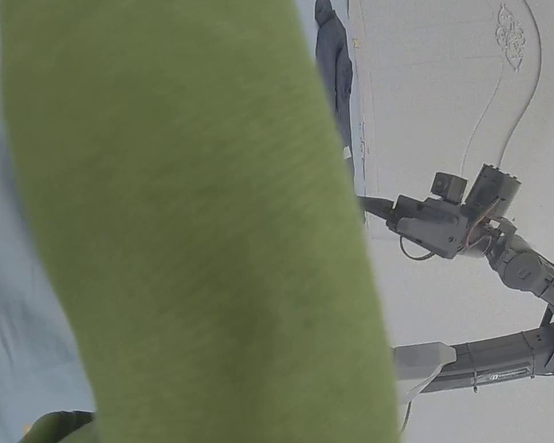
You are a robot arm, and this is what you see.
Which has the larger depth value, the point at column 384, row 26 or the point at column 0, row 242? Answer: the point at column 384, row 26
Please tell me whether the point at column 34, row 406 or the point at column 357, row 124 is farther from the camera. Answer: the point at column 357, row 124
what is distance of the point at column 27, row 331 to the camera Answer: around 151mm
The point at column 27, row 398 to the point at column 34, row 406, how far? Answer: around 9mm
